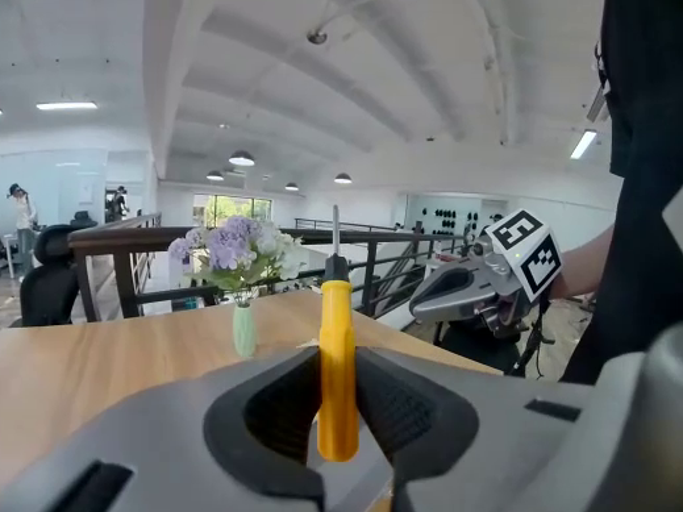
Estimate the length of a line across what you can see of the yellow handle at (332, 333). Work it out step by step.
Physical size ≈ 2.1 cm
Opposite edges: (320, 333), (354, 333)
Size in pixels = 354 − 320 = 34 px
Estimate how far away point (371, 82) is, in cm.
293.9
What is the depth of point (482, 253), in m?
0.228
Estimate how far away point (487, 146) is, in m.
3.971
